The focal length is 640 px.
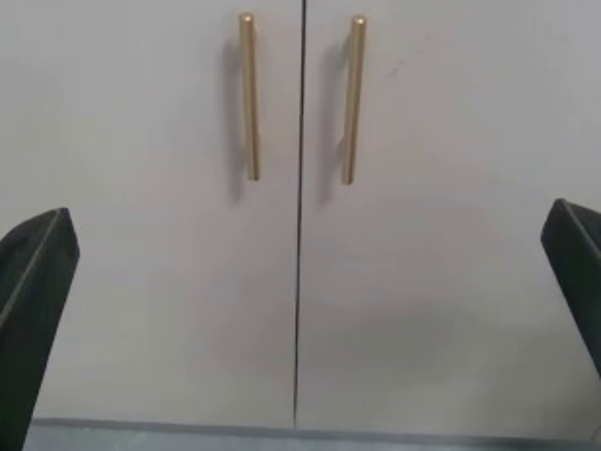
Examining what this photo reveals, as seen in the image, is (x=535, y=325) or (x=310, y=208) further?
(x=535, y=325)

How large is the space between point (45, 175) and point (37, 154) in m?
0.02

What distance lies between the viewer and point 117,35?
453 millimetres

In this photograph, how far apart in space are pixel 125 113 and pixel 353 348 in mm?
368

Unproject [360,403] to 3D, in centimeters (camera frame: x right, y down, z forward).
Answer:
(7.4, 22.1, 78.4)

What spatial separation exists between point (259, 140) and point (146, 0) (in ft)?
0.46

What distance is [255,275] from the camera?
625 mm

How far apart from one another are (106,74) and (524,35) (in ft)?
1.00

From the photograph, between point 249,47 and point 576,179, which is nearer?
point 249,47

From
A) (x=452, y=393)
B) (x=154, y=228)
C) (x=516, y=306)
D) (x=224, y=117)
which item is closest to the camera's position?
(x=224, y=117)

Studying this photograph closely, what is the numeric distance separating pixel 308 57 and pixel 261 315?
0.986 ft

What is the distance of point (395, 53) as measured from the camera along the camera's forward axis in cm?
46.9

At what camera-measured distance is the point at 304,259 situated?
611 mm

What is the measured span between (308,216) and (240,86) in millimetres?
144

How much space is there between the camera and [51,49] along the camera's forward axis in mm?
459

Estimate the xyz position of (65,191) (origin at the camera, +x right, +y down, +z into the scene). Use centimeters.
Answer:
(-20.9, -3.0, 54.9)

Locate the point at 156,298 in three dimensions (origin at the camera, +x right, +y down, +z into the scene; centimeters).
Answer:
(-15.1, 7.5, 64.8)

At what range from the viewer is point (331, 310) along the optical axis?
663 mm

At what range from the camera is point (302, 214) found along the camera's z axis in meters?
0.57

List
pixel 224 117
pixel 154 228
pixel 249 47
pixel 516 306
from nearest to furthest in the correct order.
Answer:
pixel 249 47, pixel 224 117, pixel 154 228, pixel 516 306

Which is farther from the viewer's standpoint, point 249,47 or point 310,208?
point 310,208

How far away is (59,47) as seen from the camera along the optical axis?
0.46m

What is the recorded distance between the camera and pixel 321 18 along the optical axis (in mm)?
450
